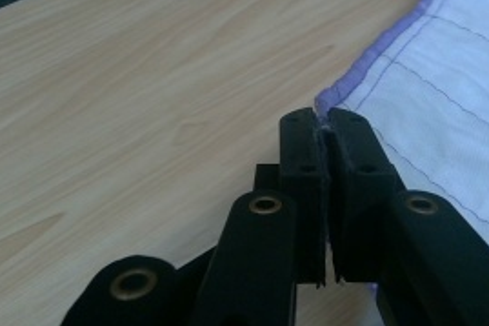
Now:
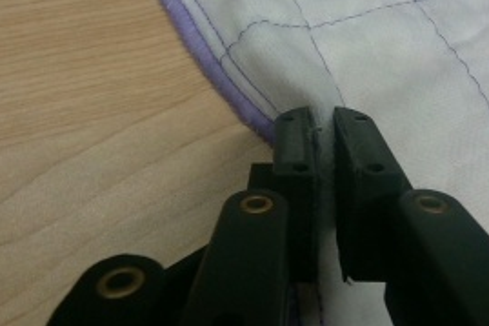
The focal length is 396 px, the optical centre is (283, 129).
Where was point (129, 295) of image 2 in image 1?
on the gripper
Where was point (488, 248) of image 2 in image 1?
on the gripper
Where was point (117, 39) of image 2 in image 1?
out of view
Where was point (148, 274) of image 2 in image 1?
on the gripper
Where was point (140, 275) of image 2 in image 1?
on the gripper
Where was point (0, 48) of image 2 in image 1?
out of view
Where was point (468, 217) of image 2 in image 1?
on the gripper
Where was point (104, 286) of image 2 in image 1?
on the gripper
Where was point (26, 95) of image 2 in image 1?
out of view
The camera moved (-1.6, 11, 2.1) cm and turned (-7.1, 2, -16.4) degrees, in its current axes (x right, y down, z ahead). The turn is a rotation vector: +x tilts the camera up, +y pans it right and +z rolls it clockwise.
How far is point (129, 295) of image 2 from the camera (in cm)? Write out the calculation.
Same point in image 1: it moves with the camera, so can't triangulate
Estimated depth ~ 5.5 cm
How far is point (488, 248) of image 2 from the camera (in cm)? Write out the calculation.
Same point in image 1: it moves with the camera, so can't triangulate
Estimated depth ~ 6.0 cm
